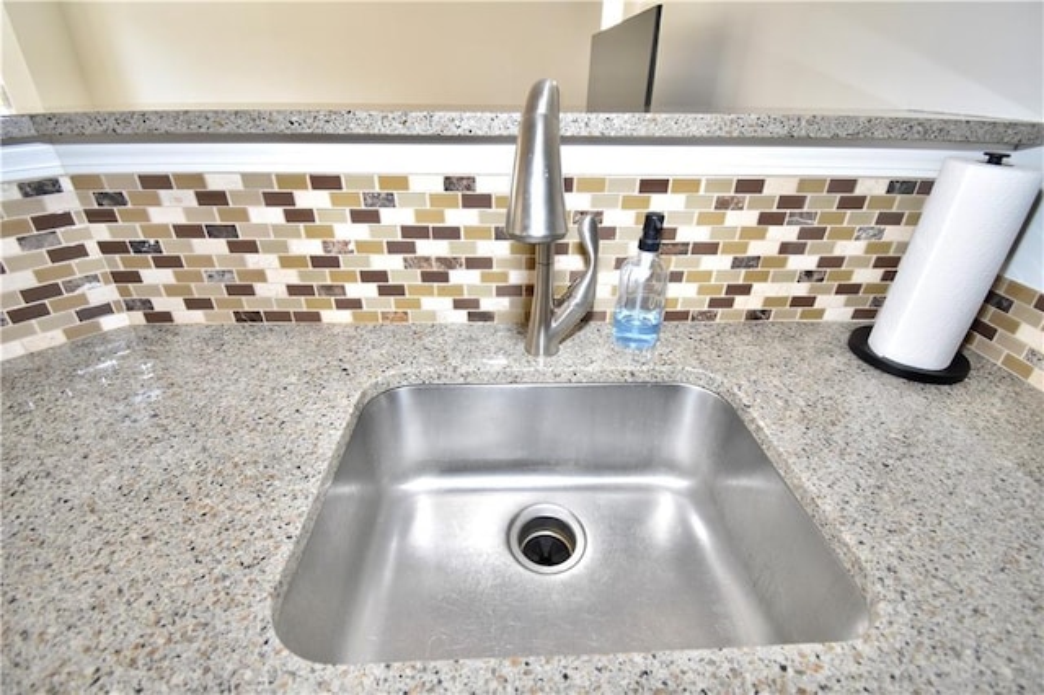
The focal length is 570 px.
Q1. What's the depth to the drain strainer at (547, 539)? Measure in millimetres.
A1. 769 mm

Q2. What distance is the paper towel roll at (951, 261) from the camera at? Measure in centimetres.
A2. 68.5 cm

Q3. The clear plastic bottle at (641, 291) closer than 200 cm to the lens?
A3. yes

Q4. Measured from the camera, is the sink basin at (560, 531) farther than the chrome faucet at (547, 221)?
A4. yes

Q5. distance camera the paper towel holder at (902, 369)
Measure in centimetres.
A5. 74.5 cm

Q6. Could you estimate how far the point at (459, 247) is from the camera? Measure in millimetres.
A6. 812 mm

